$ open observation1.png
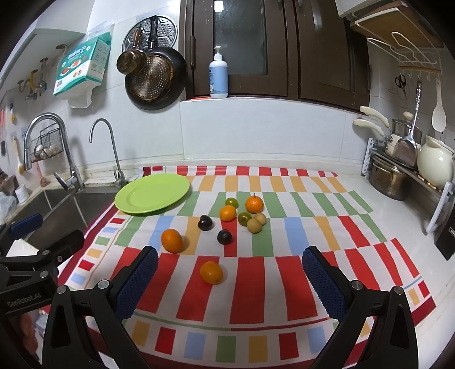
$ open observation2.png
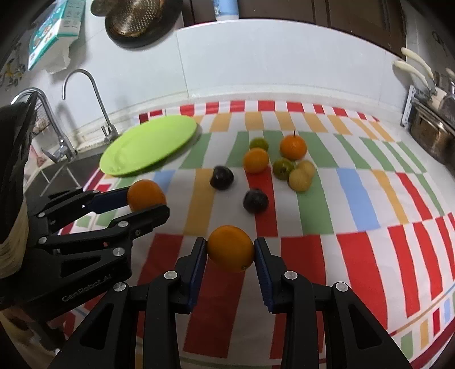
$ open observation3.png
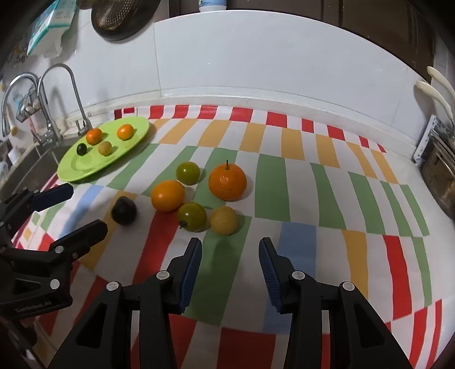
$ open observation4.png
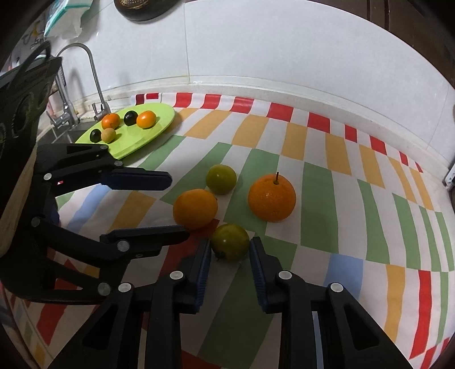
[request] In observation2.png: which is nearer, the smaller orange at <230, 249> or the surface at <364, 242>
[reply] The smaller orange at <230, 249>.
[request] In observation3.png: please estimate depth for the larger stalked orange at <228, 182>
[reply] Roughly 17.5 cm.
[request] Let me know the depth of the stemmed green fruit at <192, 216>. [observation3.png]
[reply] Roughly 15.3 cm.
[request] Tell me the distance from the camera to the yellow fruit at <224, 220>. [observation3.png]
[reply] Roughly 15.1 cm.
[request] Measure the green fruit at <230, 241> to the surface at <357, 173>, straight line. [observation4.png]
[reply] Roughly 20.3 cm.
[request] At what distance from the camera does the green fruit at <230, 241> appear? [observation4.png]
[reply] Roughly 11.3 cm.
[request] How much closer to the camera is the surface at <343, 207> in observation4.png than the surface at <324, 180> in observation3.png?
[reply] 6.0 cm.
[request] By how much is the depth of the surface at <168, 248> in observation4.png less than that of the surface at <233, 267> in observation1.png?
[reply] 12.8 cm.
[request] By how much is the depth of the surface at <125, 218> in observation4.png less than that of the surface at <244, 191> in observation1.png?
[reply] 32.8 cm.
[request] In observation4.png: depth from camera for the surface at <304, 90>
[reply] Roughly 26.7 cm.
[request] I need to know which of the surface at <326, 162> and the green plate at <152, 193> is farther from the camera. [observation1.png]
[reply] The surface at <326, 162>.
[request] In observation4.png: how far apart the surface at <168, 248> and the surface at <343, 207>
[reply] Roughly 17.8 cm.
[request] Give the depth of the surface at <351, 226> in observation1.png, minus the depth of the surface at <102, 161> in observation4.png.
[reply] 22.3 cm.
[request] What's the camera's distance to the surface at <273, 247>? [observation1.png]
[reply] Roughly 29.9 cm.
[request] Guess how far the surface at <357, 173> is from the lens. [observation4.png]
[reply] Roughly 19.6 cm.
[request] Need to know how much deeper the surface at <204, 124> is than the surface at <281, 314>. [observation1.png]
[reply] Roughly 35.3 cm.
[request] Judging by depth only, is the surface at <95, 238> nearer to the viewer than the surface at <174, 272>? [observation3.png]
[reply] No.
